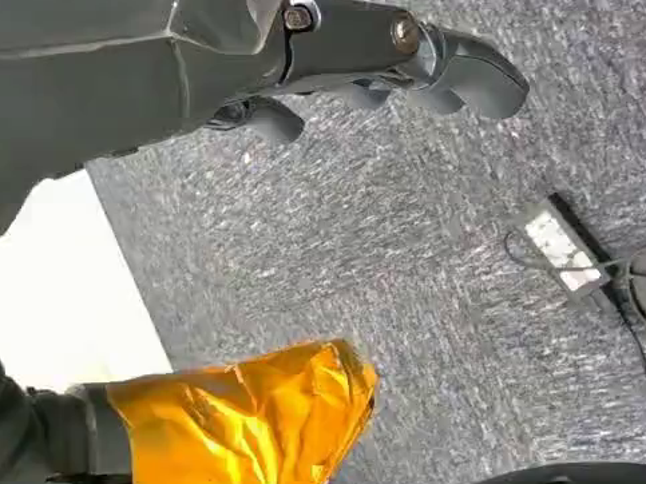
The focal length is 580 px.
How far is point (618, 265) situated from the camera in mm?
546

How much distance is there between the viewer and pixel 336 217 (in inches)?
31.70

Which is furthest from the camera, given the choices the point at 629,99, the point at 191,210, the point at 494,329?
the point at 191,210

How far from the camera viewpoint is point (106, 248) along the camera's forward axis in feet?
4.05

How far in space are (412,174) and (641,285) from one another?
0.29m

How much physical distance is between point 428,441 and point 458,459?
4.7cm

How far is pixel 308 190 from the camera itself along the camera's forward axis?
0.83m

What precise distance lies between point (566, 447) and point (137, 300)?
0.90m

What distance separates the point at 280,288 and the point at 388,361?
8.75 inches

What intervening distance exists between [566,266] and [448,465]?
358 mm

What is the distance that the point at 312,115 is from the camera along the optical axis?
798 millimetres

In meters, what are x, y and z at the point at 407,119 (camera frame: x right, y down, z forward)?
(0.103, -0.148, 0.689)

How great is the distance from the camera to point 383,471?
865 mm

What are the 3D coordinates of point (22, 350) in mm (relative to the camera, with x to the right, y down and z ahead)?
(-527, 192, 1050)

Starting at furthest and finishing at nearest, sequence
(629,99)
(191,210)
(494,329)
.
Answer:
(191,210) > (494,329) > (629,99)

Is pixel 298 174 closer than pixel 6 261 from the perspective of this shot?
Yes

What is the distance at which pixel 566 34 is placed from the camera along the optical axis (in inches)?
21.14

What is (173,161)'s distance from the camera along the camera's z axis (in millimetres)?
1055

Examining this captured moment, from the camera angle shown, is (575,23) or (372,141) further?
(372,141)

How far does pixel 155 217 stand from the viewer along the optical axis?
1134 mm

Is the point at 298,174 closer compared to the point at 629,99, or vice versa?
the point at 629,99

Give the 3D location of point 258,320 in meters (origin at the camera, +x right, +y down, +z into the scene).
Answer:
(-0.106, 0.133, 0.984)

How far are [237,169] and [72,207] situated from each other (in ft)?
1.54
